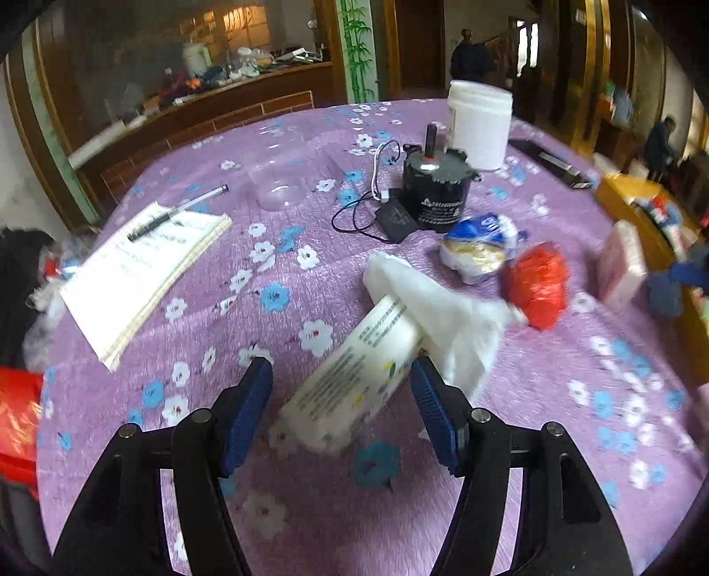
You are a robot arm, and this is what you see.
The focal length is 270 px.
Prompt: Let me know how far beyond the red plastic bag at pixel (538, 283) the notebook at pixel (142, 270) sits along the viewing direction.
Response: 7.9 centimeters

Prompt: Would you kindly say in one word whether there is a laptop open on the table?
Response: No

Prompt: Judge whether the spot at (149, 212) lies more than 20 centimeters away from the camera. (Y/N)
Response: Y

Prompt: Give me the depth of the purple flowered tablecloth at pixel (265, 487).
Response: 10.9 centimeters

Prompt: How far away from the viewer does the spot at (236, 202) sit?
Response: 27.5 centimeters

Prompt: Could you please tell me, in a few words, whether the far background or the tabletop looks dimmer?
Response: The far background looks dimmer.

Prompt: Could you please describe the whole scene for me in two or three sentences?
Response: A two-fingered black gripper with blue pads reaches over a table covered in a purple cloth with white and blue flowers. On the table are a pale printed packet, a white crumpled item, a red bundle, a black device with a cable, a white tub, a clear cup, and papers with a pen on top. Behind it is an indoor space with a cluttered counter, wooden frames and people in the background.

